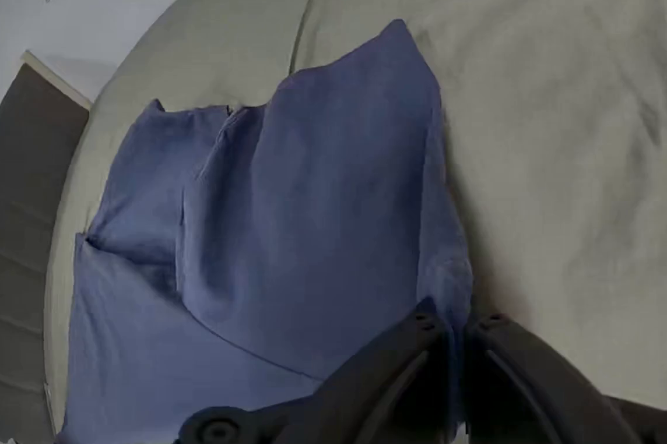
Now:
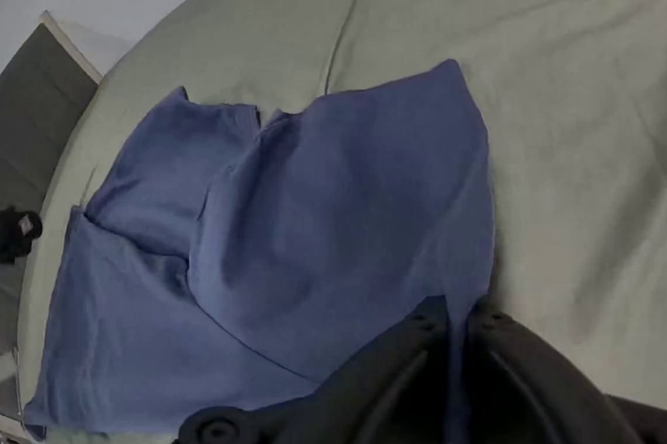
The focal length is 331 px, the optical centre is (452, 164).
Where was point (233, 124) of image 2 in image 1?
[207, 127]
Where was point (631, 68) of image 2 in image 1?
[606, 17]
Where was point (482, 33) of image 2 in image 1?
out of view
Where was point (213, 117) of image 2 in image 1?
[187, 124]
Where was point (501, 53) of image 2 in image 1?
[465, 17]
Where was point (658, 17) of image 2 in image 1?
out of view
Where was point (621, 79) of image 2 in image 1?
[596, 29]
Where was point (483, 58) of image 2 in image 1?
[446, 25]
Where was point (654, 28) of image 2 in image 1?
out of view
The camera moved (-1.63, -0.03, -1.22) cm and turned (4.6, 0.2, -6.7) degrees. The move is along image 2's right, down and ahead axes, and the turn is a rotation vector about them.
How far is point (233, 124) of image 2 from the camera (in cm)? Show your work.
In image 1: (207, 127)
Lens distortion: too large to triangulate
Depth ~ 23.4 cm
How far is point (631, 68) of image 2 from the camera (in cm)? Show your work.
In image 1: (606, 17)
Lens distortion: too large to triangulate
Depth ~ 19.1 cm
